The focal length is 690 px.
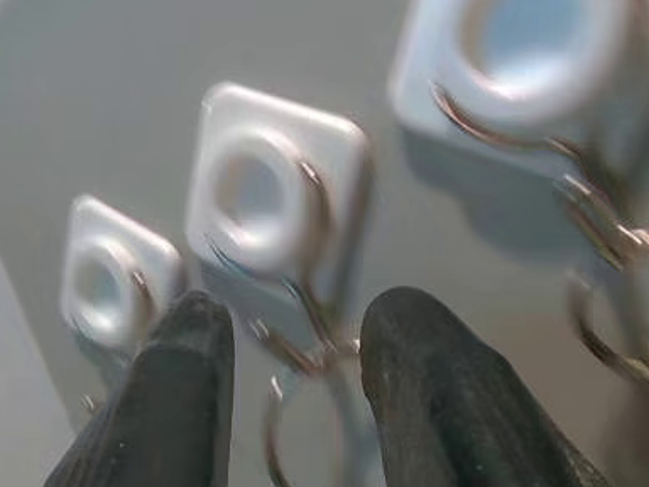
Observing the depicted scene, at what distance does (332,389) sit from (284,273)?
0.026m

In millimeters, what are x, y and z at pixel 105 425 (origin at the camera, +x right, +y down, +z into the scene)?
(-22, 18, 68)

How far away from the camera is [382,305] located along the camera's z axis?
10.0 cm

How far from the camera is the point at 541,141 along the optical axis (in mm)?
110

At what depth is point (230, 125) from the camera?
0.468 ft

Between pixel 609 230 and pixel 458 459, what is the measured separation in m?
0.054

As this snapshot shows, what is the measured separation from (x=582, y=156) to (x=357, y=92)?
0.137ft

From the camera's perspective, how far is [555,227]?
4.39 inches

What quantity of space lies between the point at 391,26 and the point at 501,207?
36mm

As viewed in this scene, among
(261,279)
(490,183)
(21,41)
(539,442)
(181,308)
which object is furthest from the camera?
(21,41)

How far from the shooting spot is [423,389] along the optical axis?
0.076m

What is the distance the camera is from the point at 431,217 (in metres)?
0.124

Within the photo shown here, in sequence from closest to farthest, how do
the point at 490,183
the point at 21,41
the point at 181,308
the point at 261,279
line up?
1. the point at 181,308
2. the point at 490,183
3. the point at 261,279
4. the point at 21,41

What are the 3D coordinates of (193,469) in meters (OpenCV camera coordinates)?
(-0.012, 0.021, 0.063)

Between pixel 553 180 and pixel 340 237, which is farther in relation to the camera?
pixel 340 237

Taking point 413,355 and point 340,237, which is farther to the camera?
point 340,237

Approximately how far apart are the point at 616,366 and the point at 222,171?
0.082 meters

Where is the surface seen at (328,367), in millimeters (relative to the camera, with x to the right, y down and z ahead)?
(1, 26, 142)

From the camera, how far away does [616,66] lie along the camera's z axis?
0.333ft

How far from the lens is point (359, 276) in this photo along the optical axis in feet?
0.444

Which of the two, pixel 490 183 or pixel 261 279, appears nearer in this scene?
pixel 490 183

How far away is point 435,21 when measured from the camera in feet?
0.378
